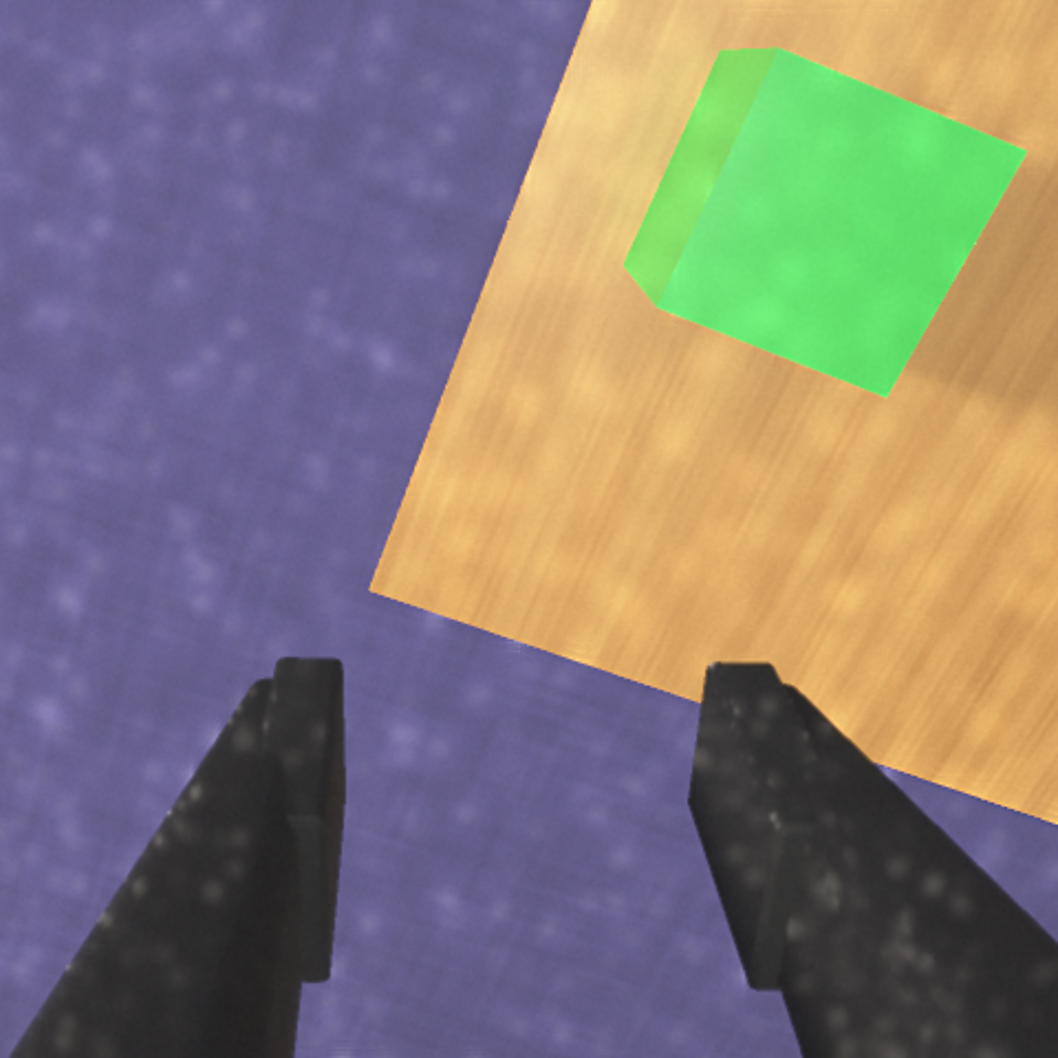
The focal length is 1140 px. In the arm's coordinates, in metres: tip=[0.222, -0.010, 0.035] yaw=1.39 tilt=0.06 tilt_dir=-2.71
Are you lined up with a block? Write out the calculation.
Block: pixel (816, 214)
Where the gripper would land: (487, 382)
Offset right in the picture ≈ 0.045 m
Offset up in the picture ≈ 0.037 m
Picture right, in the arm's axes = (cos(yaw), sin(yaw)) = (cos(1.39), sin(1.39)) = (0.180, 0.984)
Picture up, in the arm's axes = (-sin(yaw), cos(yaw)) = (-0.984, 0.180)
Move = offset right × picture right + offset up × picture up = 0.045 × (0.180, 0.984) + 0.037 × (-0.984, 0.180) = (-0.028, 0.051) m
New position = tip + move = (0.222, -0.010) + (-0.028, 0.051) = (0.194, 0.041) m
Distance to move = √((-0.028)² + 0.051²) = 0.058 m
Lined up (within 0.02 m)? 0.058 ≥ 0.02, so no
